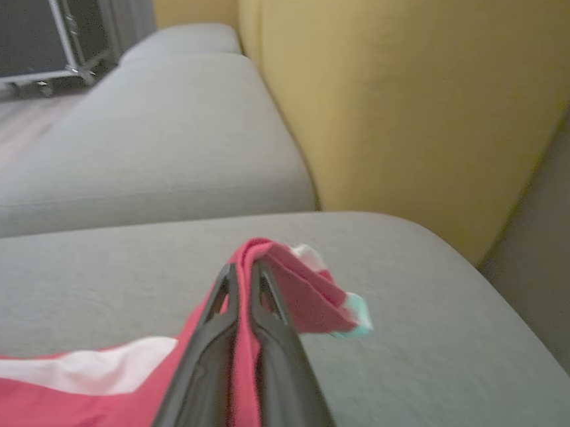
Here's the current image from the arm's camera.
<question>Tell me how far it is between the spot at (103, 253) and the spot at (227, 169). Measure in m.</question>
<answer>roughly 0.274 m</answer>
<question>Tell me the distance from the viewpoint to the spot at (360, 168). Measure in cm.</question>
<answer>roughly 50.9 cm</answer>
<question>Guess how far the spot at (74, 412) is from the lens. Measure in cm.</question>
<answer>roughly 15.2 cm</answer>
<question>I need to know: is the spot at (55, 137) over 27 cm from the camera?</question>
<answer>yes</answer>
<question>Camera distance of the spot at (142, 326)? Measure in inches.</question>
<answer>roughly 9.2 in</answer>
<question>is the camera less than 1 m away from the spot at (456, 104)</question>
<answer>yes</answer>
